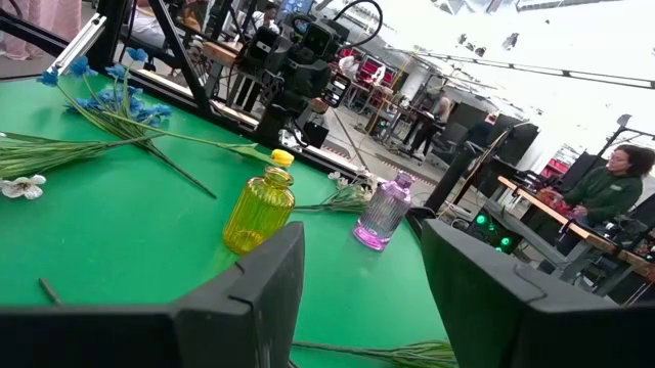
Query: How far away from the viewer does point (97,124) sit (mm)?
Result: Approx. 473 millimeters
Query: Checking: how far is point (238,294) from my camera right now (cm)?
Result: Approx. 6.1 centimeters
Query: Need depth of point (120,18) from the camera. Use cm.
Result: Approx. 64.1 centimeters
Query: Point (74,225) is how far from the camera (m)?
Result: Approx. 0.293 meters
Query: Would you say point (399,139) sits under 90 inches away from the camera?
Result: No
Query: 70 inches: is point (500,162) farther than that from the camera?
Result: Yes
